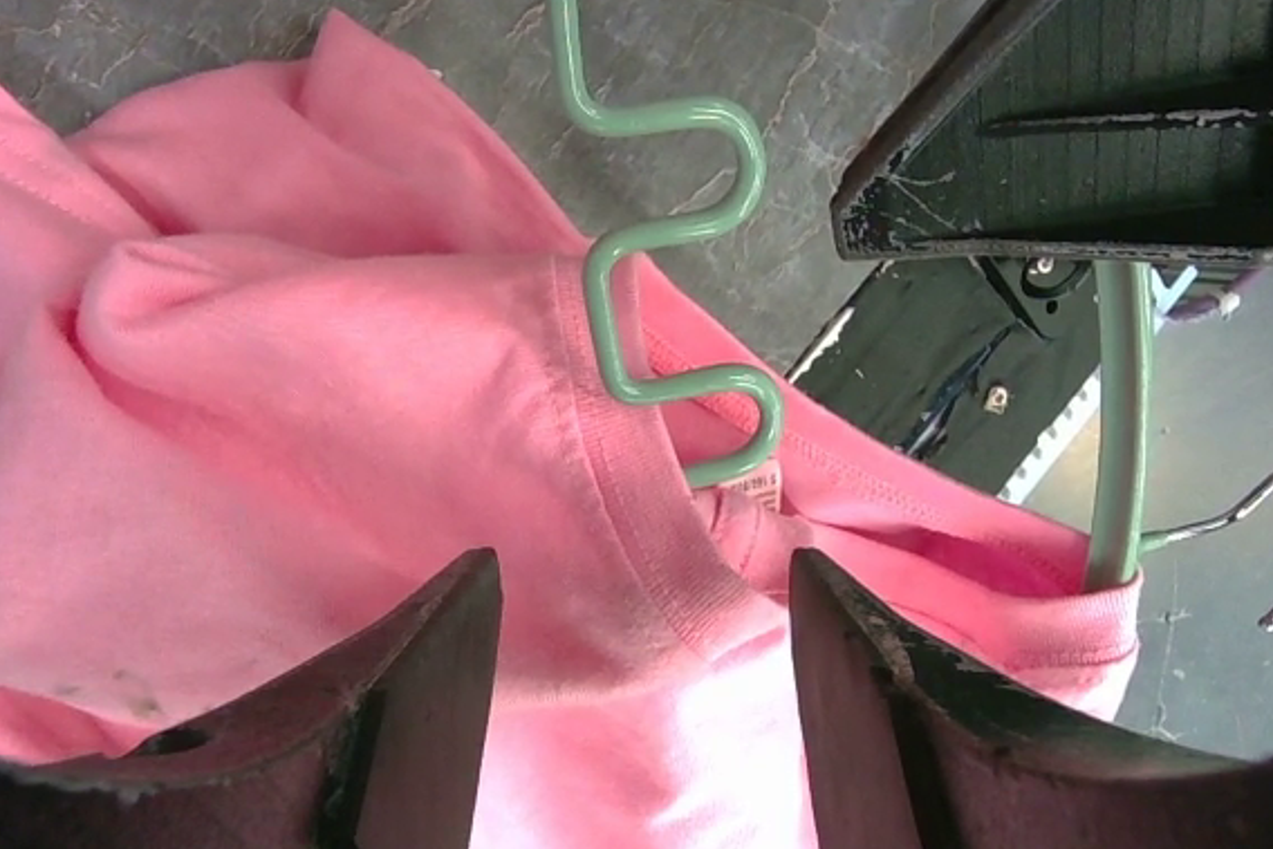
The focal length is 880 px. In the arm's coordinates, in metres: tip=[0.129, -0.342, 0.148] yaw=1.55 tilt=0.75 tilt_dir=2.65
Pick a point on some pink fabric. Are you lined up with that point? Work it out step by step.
Pink fabric: pixel (261, 366)
Where the gripper would land, going straight down: (612, 538)
Error right in the image: about -0.057 m
Error up in the image: about 0.032 m
Image right, in the arm's axes = (cos(yaw), sin(yaw)) = (cos(1.55), sin(1.55)) = (0.021, 1.000)
Image up, in the arm's axes = (-sin(yaw), cos(yaw)) = (-1.000, 0.021)
Move = error right * image right + error up * image up = -0.057 * (0.021, 1.000) + 0.032 * (-1.000, 0.021) = (-0.033, -0.056) m
Goal = tip + move = (0.129, -0.342) + (-0.033, -0.056) = (0.096, -0.398) m
Length of the move = sqrt((-0.033)^2 + (-0.056)^2) = 0.065 m
Lined up (within 0.02 m)? 0.065 >= 0.02, so no
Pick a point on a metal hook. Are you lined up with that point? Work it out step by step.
Metal hook: pixel (1186, 534)
Where the gripper would land, going straight down: (612, 538)
Error right in the image: about 0.342 m
Error up in the image: about -0.084 m
Image right, in the arm's axes = (cos(yaw), sin(yaw)) = (cos(1.55), sin(1.55)) = (0.021, 1.000)
Image up, in the arm's axes = (-sin(yaw), cos(yaw)) = (-1.000, 0.021)
Move = error right * image right + error up * image up = 0.342 * (0.021, 1.000) + (-0.084) * (-1.000, 0.021) = (0.091, 0.340) m
Goal = tip + move = (0.129, -0.342) + (0.091, 0.340) = (0.220, -0.002) m
Length of the move = sqrt(0.091^2 + 0.340^2) = 0.352 m
Lined up (within 0.02 m)? 0.352 >= 0.02, so no
